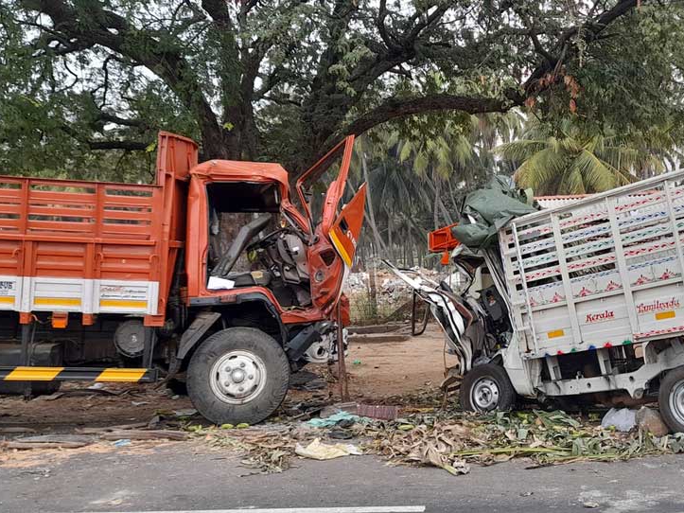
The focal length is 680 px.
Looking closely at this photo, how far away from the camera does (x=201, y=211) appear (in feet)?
23.9

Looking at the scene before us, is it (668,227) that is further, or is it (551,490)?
(668,227)

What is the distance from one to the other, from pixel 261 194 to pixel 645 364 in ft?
14.5

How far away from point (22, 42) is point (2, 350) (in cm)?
452

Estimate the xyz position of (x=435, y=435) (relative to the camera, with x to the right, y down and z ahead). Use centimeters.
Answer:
(82, 157, 597)

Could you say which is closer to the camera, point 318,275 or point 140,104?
point 318,275

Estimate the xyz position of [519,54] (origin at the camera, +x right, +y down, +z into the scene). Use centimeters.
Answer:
(262, -297, 1003)

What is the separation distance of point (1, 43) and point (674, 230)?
829 centimetres

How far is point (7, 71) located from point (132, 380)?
468 cm

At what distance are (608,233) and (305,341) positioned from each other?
3267 millimetres

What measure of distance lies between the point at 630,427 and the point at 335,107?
7113mm

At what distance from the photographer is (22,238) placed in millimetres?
6566

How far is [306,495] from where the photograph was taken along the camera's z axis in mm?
4697

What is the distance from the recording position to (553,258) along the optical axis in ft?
21.7

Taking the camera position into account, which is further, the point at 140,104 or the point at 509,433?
the point at 140,104

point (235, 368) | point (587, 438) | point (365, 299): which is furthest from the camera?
point (365, 299)

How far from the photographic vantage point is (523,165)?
2703 centimetres

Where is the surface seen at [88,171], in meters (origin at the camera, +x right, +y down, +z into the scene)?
(-4.69, -1.57, 12.76)

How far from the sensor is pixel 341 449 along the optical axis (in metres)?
5.94

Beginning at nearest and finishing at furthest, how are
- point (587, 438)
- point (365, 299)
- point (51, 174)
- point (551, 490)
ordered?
point (551, 490) < point (587, 438) < point (51, 174) < point (365, 299)

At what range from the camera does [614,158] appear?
27.3 metres

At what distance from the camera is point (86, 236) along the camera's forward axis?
670 centimetres

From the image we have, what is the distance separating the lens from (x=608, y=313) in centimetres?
623
